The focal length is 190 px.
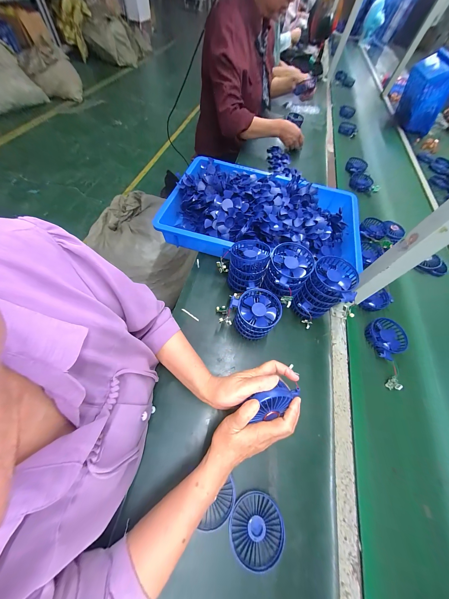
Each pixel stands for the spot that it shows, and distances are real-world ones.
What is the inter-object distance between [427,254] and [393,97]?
6.011 feet

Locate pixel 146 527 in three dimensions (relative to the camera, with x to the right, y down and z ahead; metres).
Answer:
(-0.107, 0.313, 0.264)

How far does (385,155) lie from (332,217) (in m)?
0.879

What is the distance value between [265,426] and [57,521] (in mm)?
238

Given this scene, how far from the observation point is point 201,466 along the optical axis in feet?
0.907

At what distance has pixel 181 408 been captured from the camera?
394 millimetres

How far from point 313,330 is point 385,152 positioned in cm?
122.7

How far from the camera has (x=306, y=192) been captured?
0.593m

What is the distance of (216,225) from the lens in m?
0.534

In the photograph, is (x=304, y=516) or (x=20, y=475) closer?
(x=20, y=475)

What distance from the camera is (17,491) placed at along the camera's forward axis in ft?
0.439

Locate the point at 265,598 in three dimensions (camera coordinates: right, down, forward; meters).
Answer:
(0.063, 0.456, 0.294)

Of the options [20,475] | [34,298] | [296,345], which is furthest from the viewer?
[296,345]

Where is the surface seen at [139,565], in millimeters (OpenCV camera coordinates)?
(-106, 332, 240)

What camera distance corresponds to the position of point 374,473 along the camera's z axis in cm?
40.7

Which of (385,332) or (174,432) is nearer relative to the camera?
(174,432)

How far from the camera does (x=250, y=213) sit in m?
0.521

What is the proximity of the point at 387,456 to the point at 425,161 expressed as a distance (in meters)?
1.309

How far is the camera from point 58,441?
17.1 centimetres

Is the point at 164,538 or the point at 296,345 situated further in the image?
the point at 296,345

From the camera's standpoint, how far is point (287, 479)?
35.2 centimetres

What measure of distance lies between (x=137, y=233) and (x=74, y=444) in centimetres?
102.0

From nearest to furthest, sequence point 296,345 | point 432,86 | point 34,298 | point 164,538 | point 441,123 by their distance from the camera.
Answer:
1. point 34,298
2. point 164,538
3. point 296,345
4. point 432,86
5. point 441,123
